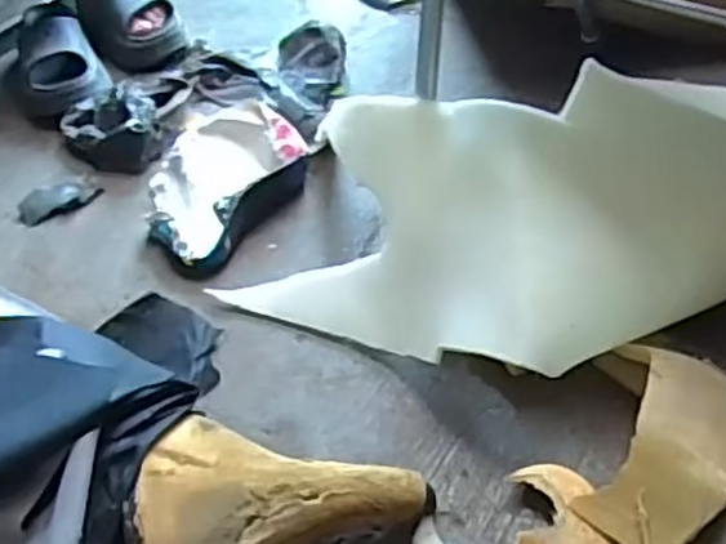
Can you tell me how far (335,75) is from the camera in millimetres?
1187

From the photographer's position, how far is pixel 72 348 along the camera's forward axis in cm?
80.9

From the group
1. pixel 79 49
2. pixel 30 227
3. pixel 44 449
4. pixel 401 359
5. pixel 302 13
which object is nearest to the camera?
pixel 44 449

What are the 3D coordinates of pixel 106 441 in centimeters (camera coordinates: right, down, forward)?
(-20.5, 13.6, 71.0)

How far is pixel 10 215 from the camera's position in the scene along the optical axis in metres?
1.094

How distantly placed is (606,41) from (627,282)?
0.500m

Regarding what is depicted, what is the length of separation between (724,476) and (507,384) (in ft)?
0.711

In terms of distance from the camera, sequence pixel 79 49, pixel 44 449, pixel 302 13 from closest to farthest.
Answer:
pixel 44 449
pixel 79 49
pixel 302 13

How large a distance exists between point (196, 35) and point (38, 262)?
45.8 cm

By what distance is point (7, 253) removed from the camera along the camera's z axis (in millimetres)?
1039

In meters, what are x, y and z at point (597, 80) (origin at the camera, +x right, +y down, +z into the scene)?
(0.203, -0.166, 0.746)

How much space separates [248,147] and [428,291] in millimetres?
384

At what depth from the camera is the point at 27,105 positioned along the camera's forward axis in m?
1.211

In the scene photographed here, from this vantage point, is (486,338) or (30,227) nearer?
(486,338)

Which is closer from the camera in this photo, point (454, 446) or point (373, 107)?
point (454, 446)

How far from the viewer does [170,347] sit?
0.893m

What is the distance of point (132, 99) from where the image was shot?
3.700 feet

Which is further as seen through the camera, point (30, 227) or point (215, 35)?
point (215, 35)

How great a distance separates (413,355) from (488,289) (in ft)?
0.341

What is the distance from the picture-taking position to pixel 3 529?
71.5 cm

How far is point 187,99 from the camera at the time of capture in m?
1.156

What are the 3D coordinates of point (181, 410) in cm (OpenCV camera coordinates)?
(-15.3, 11.7, 74.4)

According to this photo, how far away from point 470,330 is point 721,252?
0.232 m
